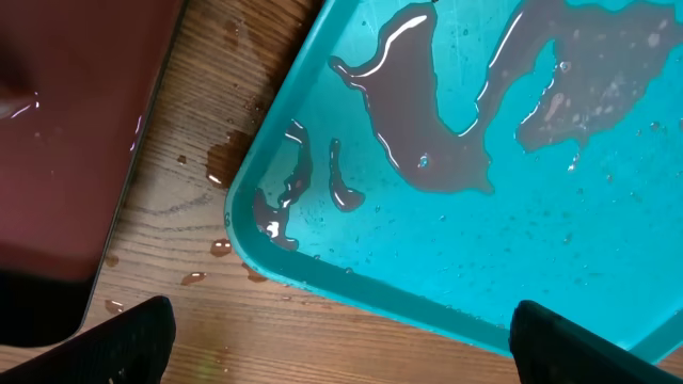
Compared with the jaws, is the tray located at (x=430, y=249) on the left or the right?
Easy: right.
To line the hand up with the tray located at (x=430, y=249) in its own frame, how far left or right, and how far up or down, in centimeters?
Move 5.9 cm right and 6.2 cm down.
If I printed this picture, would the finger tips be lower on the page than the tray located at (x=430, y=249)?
Yes.
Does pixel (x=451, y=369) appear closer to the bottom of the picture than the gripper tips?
Yes.
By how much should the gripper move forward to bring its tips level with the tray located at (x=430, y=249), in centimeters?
11.9 cm or so.
